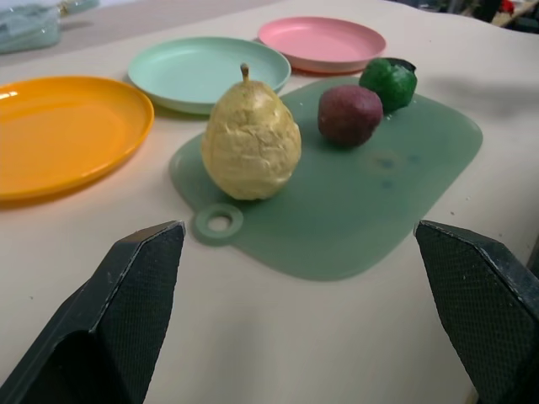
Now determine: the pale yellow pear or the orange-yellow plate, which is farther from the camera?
Depth comparison of the pale yellow pear and the orange-yellow plate: the farther is the orange-yellow plate.

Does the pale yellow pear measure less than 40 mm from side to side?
No.

